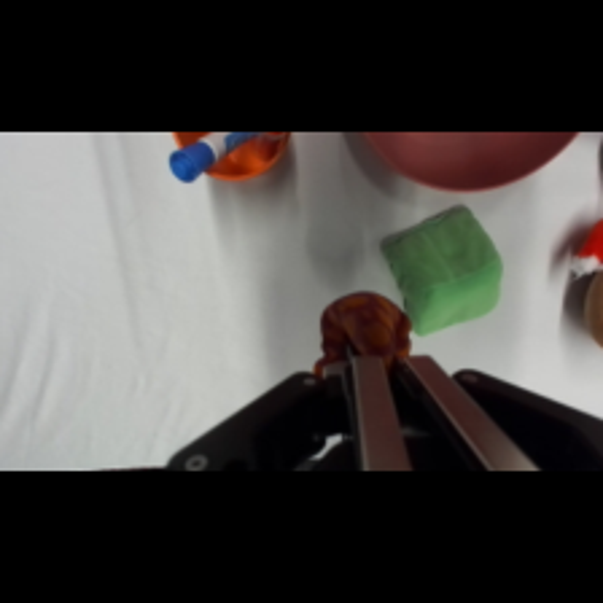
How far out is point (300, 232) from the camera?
30.2 centimetres

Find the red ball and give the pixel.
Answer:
[364,324]

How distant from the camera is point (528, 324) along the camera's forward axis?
321mm

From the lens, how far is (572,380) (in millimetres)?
336

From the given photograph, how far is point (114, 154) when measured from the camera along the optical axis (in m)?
0.288

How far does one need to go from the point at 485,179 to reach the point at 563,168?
104mm

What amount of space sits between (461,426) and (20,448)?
1.586 ft

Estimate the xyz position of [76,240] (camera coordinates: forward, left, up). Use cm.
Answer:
(30.9, 21.5, 6.2)

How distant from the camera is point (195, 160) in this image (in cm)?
19.3

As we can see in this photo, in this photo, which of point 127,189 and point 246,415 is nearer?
point 246,415

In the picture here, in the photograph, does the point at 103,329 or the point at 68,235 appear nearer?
the point at 68,235

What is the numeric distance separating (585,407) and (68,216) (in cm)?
55.3

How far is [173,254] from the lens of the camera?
12.23 inches

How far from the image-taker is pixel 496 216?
0.294 m

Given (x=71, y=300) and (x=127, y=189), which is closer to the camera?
(x=127, y=189)

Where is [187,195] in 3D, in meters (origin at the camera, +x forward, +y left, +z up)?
(0.296, 0.105, 0.101)

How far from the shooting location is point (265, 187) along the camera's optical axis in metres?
0.292

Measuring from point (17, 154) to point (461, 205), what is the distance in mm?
399
